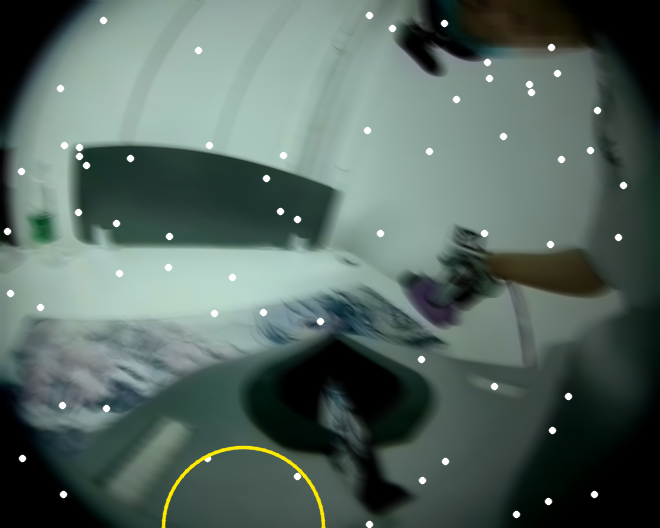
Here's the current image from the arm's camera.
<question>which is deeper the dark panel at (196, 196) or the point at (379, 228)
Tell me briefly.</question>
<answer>That's the point at (379, 228).</answer>
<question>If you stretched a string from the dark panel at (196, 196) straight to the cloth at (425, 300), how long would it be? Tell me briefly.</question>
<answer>It comes to 22.7 in.</answer>
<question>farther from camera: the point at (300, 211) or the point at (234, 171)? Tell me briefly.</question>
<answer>I'd go with the point at (300, 211).</answer>
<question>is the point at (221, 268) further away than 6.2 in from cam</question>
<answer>yes</answer>
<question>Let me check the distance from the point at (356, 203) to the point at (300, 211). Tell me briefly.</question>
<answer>Estimated: 12.9 in.</answer>
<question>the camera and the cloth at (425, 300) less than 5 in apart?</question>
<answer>no</answer>
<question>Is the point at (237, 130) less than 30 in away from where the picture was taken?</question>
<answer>yes</answer>
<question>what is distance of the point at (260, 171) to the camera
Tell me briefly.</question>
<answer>It's 14.2 in away.</answer>
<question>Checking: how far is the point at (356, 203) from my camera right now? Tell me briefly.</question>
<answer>Around 28.2 in.</answer>
